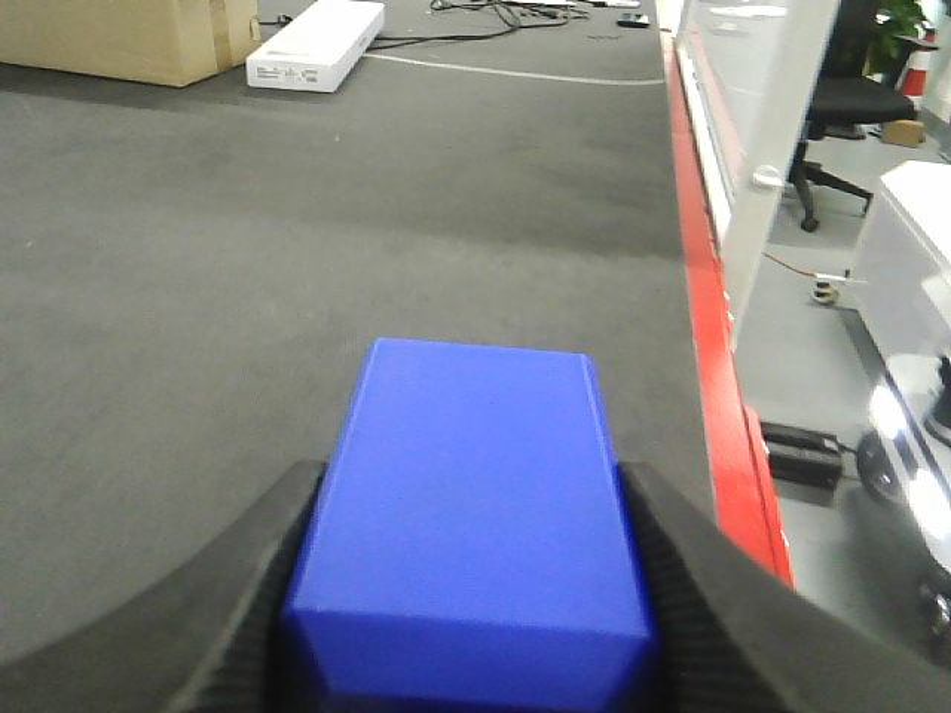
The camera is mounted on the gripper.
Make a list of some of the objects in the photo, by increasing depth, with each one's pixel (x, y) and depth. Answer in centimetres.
cardboard box: [159, 42]; 112.5 cm
white power strip: [321, 46]; 124.8 cm

